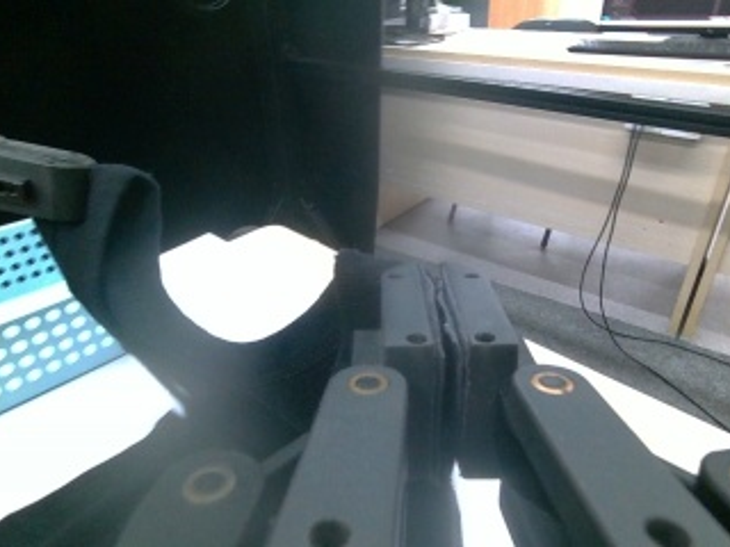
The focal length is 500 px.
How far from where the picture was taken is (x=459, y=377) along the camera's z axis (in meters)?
0.08

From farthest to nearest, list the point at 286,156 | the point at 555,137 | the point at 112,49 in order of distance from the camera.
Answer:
the point at 286,156 → the point at 555,137 → the point at 112,49

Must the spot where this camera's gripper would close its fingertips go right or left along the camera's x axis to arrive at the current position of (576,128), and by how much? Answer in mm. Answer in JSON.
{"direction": "right", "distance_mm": 561}

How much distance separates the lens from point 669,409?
40.3 centimetres

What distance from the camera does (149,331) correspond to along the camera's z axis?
218 millimetres

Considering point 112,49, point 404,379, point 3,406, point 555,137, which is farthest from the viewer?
point 555,137

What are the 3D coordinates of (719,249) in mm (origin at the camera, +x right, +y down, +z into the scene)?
(914, -62, 1231)

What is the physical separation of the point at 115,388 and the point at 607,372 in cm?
125.6

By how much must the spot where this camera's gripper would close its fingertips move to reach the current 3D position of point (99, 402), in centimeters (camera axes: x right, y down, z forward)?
(-23.7, 10.3, 31.4)

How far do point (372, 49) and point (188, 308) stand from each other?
0.96 m

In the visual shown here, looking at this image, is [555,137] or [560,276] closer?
[555,137]

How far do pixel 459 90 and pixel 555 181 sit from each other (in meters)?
0.51

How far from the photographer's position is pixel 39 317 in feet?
1.34

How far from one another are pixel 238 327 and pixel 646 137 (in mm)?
1172

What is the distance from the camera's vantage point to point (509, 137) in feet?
4.79

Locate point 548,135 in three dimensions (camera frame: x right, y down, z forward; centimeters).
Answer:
(52.1, -39.1, 137.9)

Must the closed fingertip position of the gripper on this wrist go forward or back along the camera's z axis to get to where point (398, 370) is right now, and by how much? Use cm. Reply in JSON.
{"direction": "back", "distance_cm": 3.4}

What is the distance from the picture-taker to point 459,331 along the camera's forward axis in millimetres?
81

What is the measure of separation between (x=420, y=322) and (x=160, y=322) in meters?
0.17

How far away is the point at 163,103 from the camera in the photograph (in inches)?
52.02

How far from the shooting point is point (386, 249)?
6.482 ft

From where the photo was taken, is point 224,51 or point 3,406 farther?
point 224,51

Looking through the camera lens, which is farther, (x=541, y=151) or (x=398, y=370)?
(x=541, y=151)

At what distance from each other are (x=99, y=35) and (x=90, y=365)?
101.1 centimetres

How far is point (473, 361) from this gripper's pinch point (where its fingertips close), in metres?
0.04

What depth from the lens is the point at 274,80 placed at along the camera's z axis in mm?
1478

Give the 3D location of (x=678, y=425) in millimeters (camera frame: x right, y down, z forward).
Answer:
(254, 123, 389)
